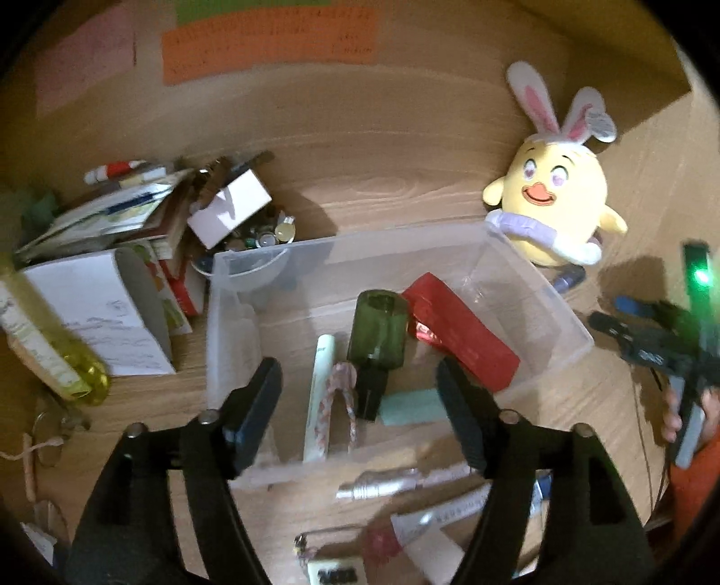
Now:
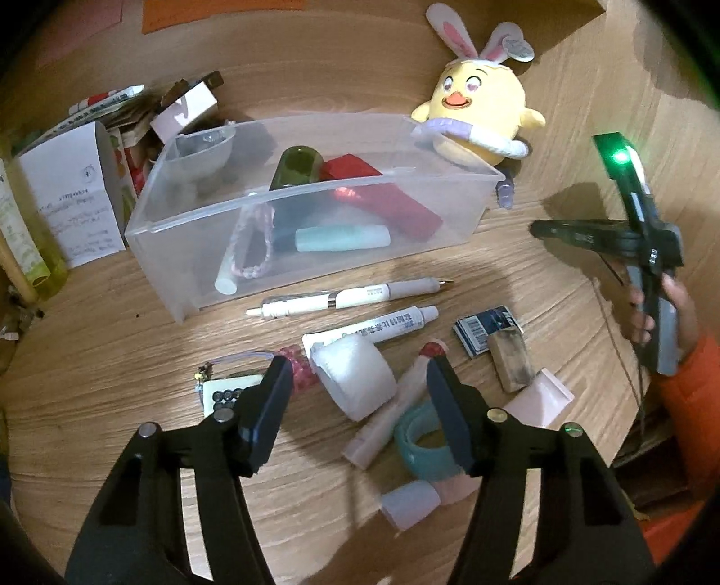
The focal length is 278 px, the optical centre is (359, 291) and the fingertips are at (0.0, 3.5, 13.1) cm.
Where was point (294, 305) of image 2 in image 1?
[384, 488]
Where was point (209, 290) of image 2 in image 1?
[293, 465]
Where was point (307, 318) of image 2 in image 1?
[394, 496]
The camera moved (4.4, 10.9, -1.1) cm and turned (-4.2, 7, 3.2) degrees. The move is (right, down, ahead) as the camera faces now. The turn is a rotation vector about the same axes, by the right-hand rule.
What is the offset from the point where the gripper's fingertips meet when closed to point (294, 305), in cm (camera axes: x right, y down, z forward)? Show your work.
In image 1: (384, 488)
Lens distortion: too large to triangulate
Estimated depth: about 16.9 cm
Right of the camera: about -4.1 cm
Down from the camera: about 0.9 cm
Offset = (right, down, depth) - fingertips = (-4.1, 0.9, 16.9) - (0.0, 3.5, 13.1) = (-4.1, -2.6, 3.8) cm
Between the fingers? no
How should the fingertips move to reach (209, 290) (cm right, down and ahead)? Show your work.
In image 1: (293, 465)
Lens distortion: too large to triangulate
Estimated depth: about 15.6 cm
Right of the camera: about -9.4 cm
Down from the camera: about 0.0 cm
Offset = (right, down, depth) - fingertips = (-9.4, 0.0, 15.6) - (0.0, 3.5, 13.1) = (-9.4, -3.5, 2.5) cm
Between the fingers? no
